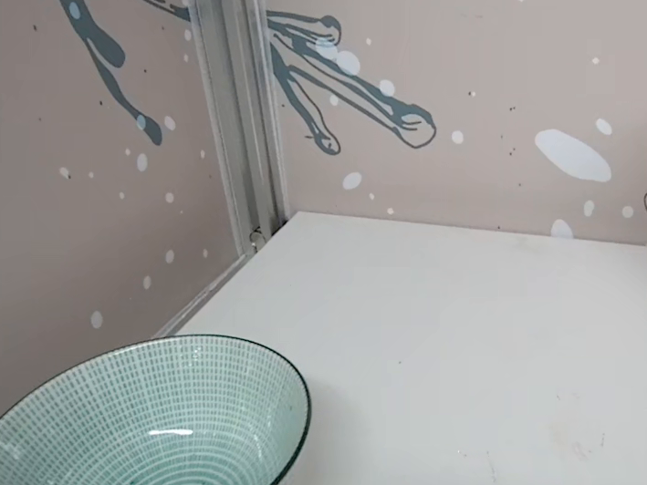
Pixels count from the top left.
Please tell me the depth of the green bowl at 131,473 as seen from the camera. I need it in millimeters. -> 268 millimeters.
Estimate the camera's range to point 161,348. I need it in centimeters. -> 27.7 centimeters.
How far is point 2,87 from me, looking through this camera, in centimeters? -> 37.2 centimeters.
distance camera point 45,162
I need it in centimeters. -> 39.8 centimeters.
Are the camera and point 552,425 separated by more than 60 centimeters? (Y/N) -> N.
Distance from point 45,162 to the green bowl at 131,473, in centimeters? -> 19.8 centimeters.
